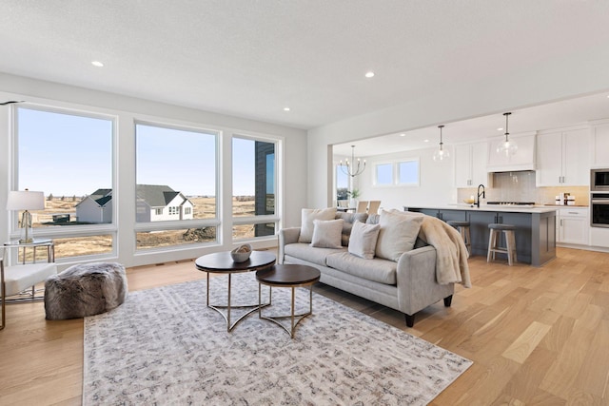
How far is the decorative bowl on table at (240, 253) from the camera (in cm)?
273.8
